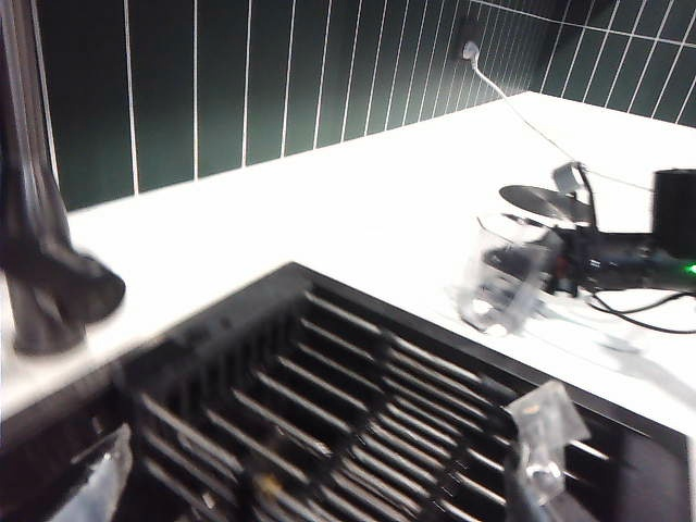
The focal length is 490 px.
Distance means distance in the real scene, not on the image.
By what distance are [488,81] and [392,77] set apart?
57.7 cm

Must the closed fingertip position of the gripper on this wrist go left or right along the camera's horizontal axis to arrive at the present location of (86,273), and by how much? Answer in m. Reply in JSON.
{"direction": "left", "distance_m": 0.154}

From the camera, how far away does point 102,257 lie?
465 millimetres

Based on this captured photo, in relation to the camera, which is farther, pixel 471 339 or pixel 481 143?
pixel 481 143

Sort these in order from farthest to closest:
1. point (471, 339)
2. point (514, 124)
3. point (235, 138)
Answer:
point (514, 124) → point (235, 138) → point (471, 339)

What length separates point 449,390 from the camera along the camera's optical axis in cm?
44.0

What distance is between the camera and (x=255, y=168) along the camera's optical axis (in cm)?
63.0

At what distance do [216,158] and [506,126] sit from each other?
99.5 centimetres

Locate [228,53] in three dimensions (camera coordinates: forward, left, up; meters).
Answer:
(0.527, 0.136, 0.221)

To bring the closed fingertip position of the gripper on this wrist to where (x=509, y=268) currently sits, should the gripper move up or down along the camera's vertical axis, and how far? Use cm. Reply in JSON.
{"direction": "up", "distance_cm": 3.2}

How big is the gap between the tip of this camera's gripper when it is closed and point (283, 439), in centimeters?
34.6

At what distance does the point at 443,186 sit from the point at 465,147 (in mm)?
310

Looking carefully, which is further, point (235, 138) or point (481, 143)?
point (481, 143)

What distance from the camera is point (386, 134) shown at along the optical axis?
3.019ft

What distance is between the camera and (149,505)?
359mm

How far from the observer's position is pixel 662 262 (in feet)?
1.501

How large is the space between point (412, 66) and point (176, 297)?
660 millimetres

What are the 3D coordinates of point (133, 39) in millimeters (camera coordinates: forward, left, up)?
(430, 194, 193)

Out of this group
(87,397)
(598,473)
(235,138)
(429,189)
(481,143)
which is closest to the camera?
(87,397)

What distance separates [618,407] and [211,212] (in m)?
0.452

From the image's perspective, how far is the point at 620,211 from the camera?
2.878ft

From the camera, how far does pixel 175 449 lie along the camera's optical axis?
0.350 meters

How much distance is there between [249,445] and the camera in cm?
40.3

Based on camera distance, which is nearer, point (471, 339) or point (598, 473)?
point (598, 473)

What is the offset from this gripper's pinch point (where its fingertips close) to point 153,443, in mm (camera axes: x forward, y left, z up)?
(257, 135, -90)

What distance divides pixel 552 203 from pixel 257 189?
525 mm

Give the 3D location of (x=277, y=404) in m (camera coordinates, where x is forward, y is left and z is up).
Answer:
(0.452, 0.073, -0.130)
